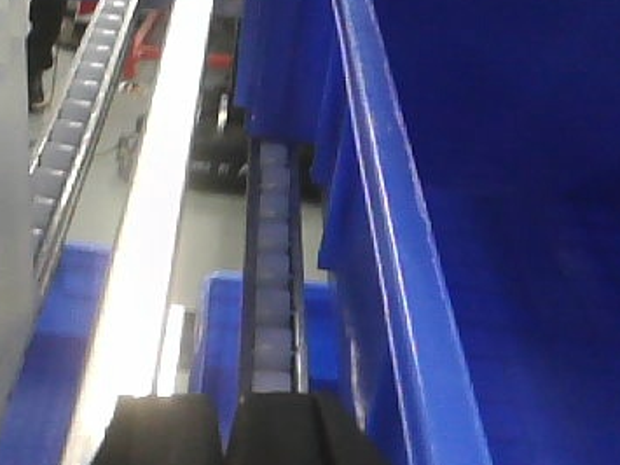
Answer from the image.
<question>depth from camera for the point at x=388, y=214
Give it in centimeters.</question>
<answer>32.5 cm.</answer>
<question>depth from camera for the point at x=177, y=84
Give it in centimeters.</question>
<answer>64.6 cm.</answer>
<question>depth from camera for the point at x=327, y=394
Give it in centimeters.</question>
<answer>11.6 cm.</answer>
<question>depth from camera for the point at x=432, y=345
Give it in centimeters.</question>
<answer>26.6 cm.</answer>
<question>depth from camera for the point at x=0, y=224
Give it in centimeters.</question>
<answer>41.5 cm.</answer>
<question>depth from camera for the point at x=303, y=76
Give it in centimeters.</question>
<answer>66.6 cm.</answer>
